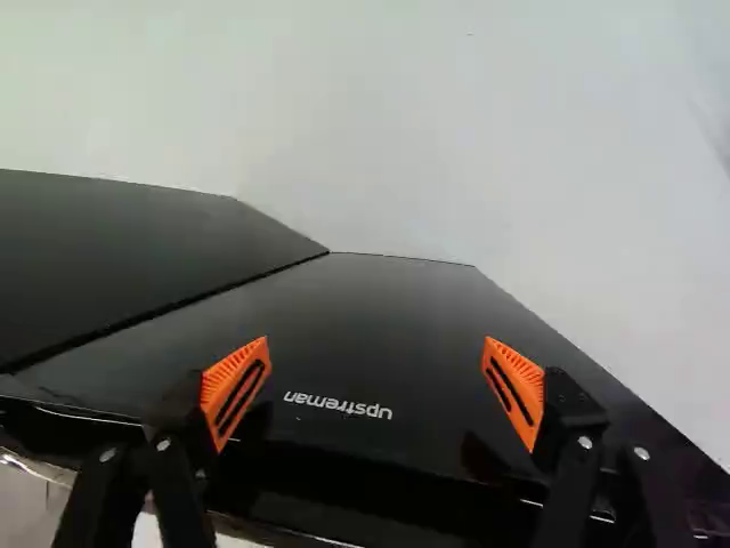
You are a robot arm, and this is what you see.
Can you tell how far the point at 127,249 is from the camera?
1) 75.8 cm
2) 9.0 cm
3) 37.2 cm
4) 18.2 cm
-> 3
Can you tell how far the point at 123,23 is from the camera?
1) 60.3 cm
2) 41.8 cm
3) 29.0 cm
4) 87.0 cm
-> 4
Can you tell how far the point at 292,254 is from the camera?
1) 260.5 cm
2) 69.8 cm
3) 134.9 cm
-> 2
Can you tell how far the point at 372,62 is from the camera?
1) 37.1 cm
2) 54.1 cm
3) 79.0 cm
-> 3
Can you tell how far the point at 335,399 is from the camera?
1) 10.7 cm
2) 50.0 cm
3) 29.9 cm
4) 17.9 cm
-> 4
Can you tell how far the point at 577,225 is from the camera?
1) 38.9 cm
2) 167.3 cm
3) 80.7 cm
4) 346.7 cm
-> 3
